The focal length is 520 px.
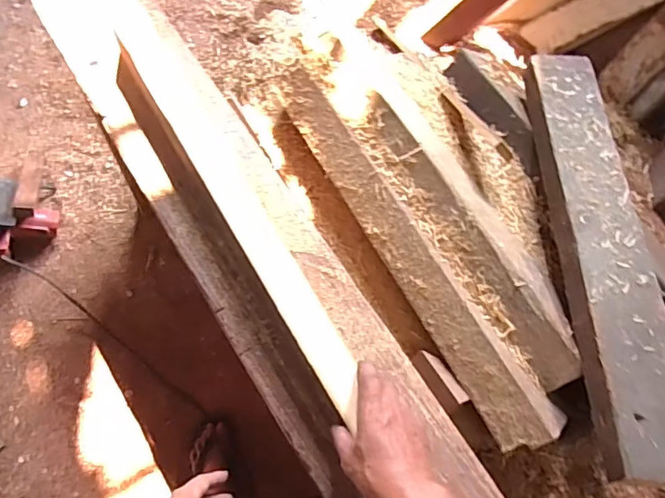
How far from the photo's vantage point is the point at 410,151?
0.894m

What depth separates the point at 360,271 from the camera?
94.7 centimetres

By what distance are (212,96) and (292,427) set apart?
1.851 feet

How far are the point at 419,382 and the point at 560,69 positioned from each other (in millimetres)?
684

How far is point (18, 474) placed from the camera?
1228 millimetres

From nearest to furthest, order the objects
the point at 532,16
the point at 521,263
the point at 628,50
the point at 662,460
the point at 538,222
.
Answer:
the point at 662,460, the point at 521,263, the point at 538,222, the point at 628,50, the point at 532,16

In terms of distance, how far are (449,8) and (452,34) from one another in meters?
0.092

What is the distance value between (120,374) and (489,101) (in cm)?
112.4

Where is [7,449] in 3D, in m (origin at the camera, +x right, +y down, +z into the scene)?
(-0.813, 0.503, 1.246)

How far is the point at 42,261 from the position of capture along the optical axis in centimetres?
139.2

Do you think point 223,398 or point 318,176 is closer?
point 318,176

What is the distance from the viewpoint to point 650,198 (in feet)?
3.463

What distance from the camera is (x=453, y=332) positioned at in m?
0.823

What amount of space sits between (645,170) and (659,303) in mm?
422

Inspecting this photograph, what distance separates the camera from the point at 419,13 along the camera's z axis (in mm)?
1432

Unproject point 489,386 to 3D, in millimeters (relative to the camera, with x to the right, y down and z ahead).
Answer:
(234, 207, 792)

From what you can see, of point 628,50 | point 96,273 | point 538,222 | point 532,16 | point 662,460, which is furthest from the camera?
point 96,273

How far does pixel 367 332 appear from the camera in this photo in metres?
0.752

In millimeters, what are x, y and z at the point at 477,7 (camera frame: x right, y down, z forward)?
(348, -582, 1270)

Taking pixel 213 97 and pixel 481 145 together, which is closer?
pixel 213 97

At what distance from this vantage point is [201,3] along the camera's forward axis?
68.99 inches

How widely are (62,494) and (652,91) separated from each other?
161.0 cm

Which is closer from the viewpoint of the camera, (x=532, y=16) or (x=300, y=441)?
(x=300, y=441)
